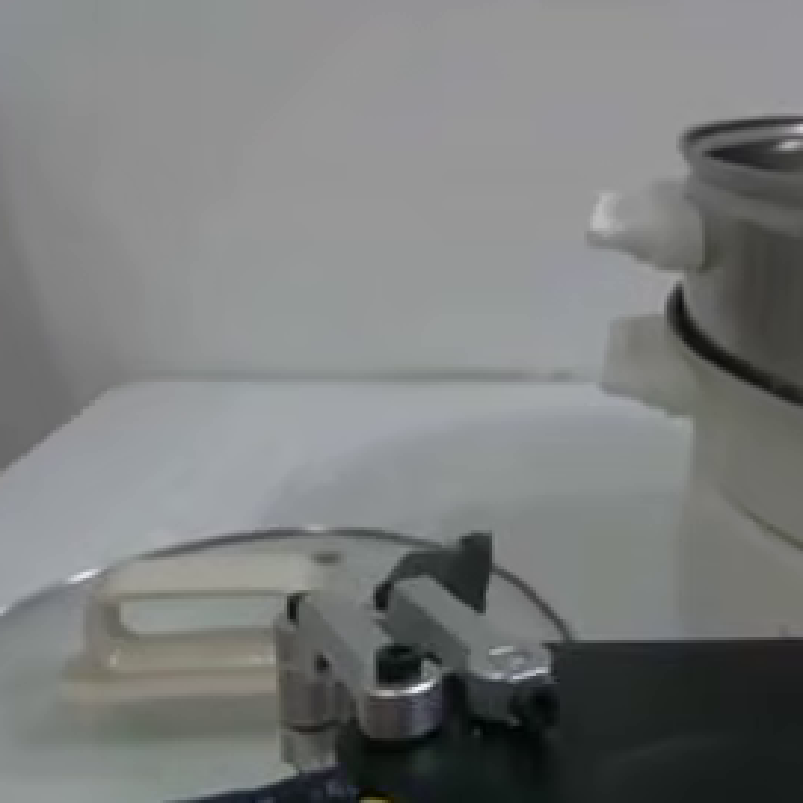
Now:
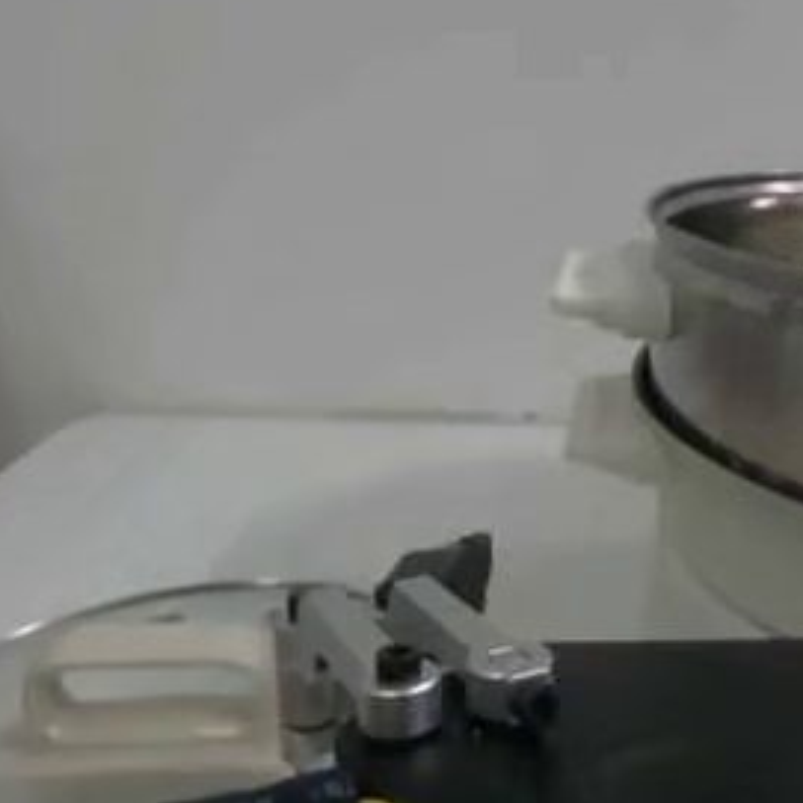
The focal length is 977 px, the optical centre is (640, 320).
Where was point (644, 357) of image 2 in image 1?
[677, 295]
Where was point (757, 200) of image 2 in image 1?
[786, 142]
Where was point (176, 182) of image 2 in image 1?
[209, 147]
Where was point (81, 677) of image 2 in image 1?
[140, 608]
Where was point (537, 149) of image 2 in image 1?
[565, 105]
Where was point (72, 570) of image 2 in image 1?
[123, 521]
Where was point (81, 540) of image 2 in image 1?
[130, 494]
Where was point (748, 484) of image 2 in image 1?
[785, 404]
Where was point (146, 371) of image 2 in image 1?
[186, 336]
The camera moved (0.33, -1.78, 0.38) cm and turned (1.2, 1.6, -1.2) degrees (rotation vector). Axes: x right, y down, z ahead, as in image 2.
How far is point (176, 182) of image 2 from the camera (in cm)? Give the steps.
Same point in image 1: (209, 147)
Lens distortion: small
Corrected for the turn = (209, 147) rotated by (-1.2, -1.6, 1.2) degrees = (181, 157)
Shift in y = 157 - 182 = -25 px
Pixels from centre = 157 - 320 = -163 px
Depth = (focal length · move down - pixels from centre · move ahead) / shift = (977 · (-1.78) - (-163) · 0.38) / (-25) = (-1739.06 - (-61.94)) / (-25) = -1677.12 / (-25) = 67.1 cm
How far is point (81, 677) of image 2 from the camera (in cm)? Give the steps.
Same point in image 1: (140, 608)
Lens distortion: small
Corrected for the turn = (140, 608) rotated by (-1.2, -1.6, 1.2) degrees = (95, 624)
Shift in y = 624 - 677 = -53 px
Pixels from centre = 624 - 320 = 304 px
Depth = (focal length · move down - pixels from centre · move ahead) / shift = (977 · (-1.78) - 304 · 0.38) / (-53) = (-1739.06 - 115.52) / (-53) = -1854.58 / (-53) = 35.0 cm
